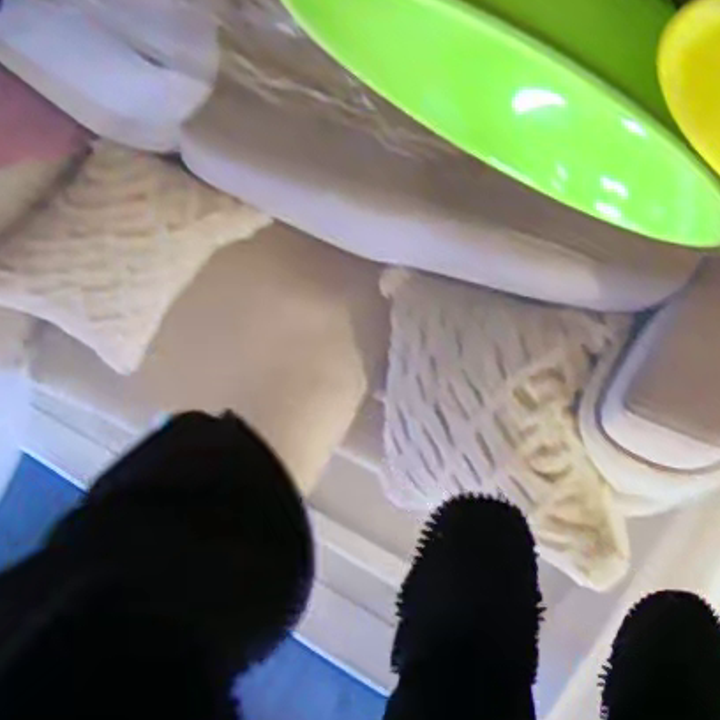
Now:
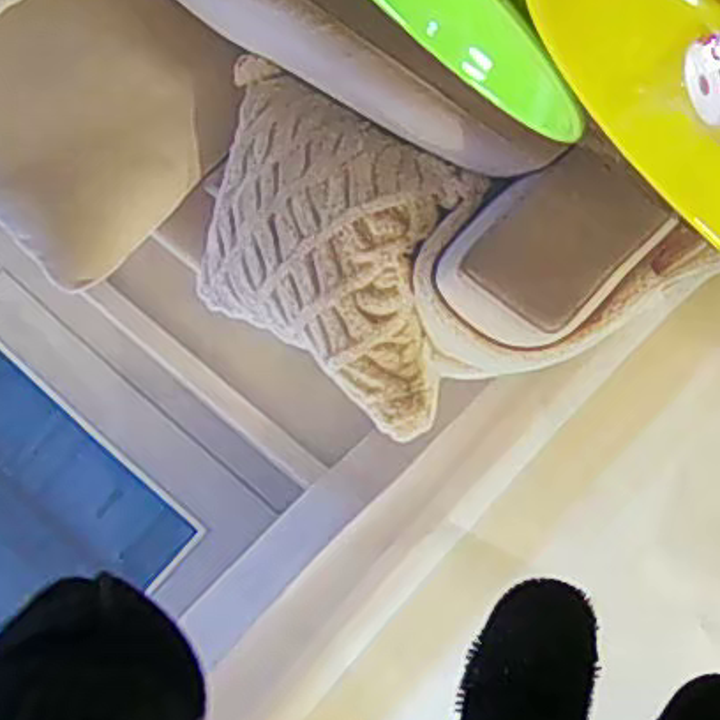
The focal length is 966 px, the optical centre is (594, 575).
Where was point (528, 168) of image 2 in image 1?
[667, 294]
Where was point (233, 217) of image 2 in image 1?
[403, 415]
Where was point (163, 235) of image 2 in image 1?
[345, 449]
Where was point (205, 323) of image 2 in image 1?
[394, 519]
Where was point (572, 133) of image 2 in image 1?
out of view
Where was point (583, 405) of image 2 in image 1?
out of view
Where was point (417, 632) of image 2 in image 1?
out of view
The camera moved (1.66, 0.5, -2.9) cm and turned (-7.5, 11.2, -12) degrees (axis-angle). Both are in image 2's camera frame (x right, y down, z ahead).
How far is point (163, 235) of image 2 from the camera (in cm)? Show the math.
In image 1: (345, 449)
Lens distortion: small
Corrected for the turn = (345, 449) rotated by (7.5, -11.2, 12) degrees = (170, 228)
Parallax in x = 170 − 163 = 7 px, too small to triangulate
Depth ≈ 62.9 cm
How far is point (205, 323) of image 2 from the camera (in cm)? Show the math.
In image 1: (394, 519)
Lens distortion: small
Corrected for the turn = (394, 519) rotated by (7.5, -11.2, 12) degrees = (213, 318)
Parallax in x = 213 − 205 = 8 px, too small to triangulate
Depth ≈ 61.0 cm
